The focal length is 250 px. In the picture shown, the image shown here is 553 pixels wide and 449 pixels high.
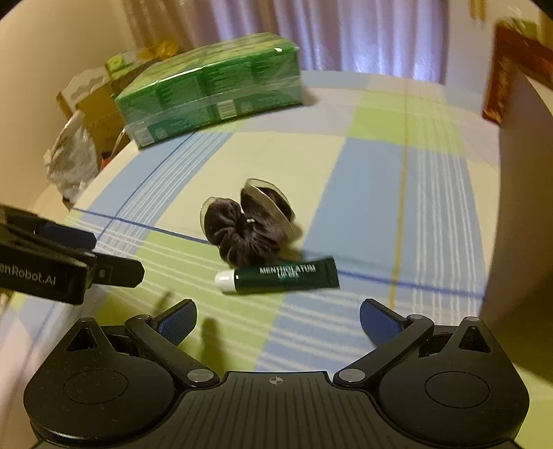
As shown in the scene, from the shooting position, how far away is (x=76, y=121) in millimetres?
702

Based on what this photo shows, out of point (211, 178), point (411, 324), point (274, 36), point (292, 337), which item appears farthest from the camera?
point (274, 36)

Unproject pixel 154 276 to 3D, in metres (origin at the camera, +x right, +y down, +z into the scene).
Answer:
(-0.099, 0.030, 0.195)

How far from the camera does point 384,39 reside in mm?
886

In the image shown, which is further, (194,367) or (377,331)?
(377,331)

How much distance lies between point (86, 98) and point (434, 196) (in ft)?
4.153

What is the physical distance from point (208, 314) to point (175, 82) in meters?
0.296

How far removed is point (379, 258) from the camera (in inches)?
6.80

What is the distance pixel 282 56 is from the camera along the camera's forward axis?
278 millimetres

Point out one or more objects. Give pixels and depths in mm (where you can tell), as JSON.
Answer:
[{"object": "checked tablecloth", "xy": [363, 193], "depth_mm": 214}, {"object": "brown cardboard box", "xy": [518, 193]}, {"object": "dark brown scrunchie", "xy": [247, 224], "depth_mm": 171}]

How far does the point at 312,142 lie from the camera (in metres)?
0.275

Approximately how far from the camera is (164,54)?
1024 mm

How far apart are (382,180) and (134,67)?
1.300m

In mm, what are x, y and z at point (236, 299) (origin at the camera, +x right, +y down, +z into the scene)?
(-26, 40, 172)

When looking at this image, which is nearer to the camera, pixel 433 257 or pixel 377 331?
pixel 377 331

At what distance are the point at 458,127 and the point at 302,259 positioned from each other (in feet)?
0.972

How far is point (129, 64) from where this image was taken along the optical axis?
2.972 feet

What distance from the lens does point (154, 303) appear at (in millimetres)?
179
